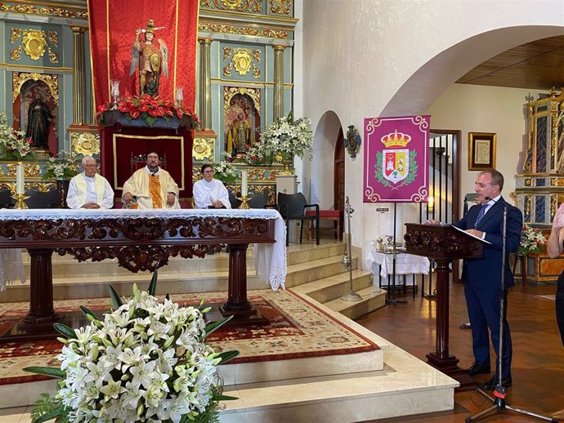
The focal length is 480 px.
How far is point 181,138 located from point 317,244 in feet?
9.67

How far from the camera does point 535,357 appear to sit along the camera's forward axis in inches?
174

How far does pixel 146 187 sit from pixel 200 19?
555cm

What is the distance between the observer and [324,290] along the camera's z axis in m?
6.18

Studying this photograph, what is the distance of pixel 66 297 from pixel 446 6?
545cm

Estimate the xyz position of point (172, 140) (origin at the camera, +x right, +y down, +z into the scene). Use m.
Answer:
(-1.87, -1.22, 8.20)

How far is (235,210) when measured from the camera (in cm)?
431

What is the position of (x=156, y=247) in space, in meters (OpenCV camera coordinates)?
(-1.07, 0.30, 4.12)

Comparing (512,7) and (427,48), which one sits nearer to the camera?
(512,7)

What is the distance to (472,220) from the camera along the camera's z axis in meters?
3.93

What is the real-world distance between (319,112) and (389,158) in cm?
344

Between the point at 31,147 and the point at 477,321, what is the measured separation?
858 cm

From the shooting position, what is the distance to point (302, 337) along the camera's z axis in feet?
13.0

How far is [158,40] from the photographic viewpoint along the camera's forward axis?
28.0 ft

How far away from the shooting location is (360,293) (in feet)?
21.8

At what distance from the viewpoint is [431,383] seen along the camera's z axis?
11.1ft

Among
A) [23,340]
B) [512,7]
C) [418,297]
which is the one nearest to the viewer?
[23,340]

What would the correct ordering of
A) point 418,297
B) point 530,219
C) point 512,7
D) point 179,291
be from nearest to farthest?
point 512,7
point 179,291
point 418,297
point 530,219

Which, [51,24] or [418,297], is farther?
[51,24]

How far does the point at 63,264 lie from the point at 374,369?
12.9 feet

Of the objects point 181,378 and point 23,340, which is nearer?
point 181,378

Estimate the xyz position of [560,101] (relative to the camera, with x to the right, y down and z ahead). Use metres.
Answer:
(4.84, -1.91, 8.38)

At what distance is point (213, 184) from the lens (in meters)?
7.47
